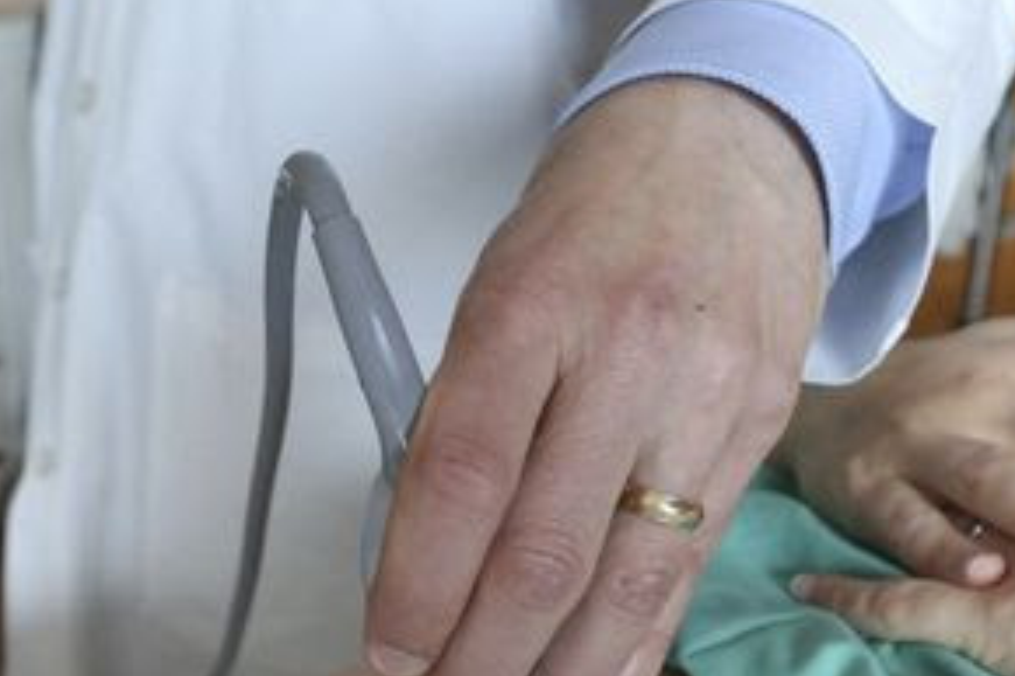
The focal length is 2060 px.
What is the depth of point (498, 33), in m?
0.765
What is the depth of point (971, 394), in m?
0.595
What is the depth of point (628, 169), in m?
0.485
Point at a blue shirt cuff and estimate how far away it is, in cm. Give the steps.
Pixel: (796, 89)
Edge pixels: (649, 19), (925, 183)
Apparent size = √((925 − 649)² + (183 − 19)²) = 321 px
Actual size ≈ 8.3 cm
Distance = focal length × actual size ÷ apparent size = 2060 × 8.3 ÷ 321 = 53.3 cm
